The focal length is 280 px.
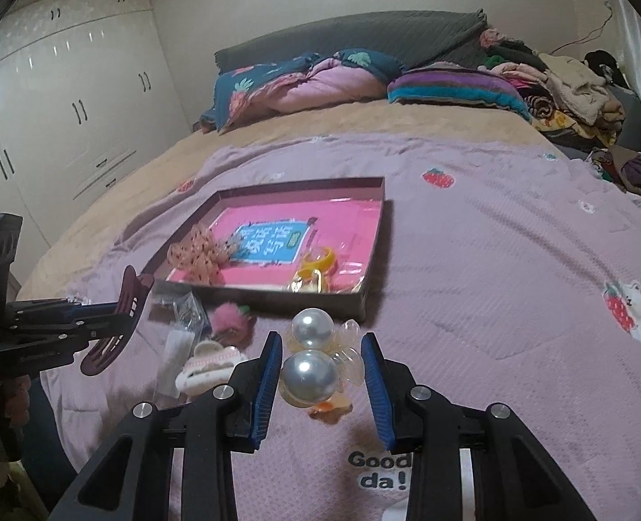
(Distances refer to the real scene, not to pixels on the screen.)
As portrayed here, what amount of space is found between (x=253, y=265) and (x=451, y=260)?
235 mm

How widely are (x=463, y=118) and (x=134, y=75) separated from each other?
109.89 inches

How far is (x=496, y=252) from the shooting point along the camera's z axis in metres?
0.26

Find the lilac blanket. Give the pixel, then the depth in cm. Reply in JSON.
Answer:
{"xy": [502, 270], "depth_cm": 24.4}

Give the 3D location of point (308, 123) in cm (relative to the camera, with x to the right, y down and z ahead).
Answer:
(-4.7, -52.4, 95.1)

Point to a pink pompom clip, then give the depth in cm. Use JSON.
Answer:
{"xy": [228, 316], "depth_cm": 24.0}

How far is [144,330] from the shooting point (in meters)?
0.28

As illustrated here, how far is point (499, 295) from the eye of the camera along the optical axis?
22.2 centimetres

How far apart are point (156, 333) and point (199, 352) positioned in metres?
0.11

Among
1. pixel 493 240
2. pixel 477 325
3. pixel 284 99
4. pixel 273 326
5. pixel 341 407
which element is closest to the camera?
pixel 341 407

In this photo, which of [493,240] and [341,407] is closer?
[341,407]

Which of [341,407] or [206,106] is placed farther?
[206,106]

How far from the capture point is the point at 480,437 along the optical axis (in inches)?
2.11

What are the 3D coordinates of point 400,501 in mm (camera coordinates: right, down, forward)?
(52, 156, 120)

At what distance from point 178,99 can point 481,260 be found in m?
3.17

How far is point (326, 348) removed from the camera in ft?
0.42

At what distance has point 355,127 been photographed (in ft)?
2.53

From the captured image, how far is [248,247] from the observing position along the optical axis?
36.9 cm

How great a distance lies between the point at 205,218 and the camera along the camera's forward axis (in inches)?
17.57
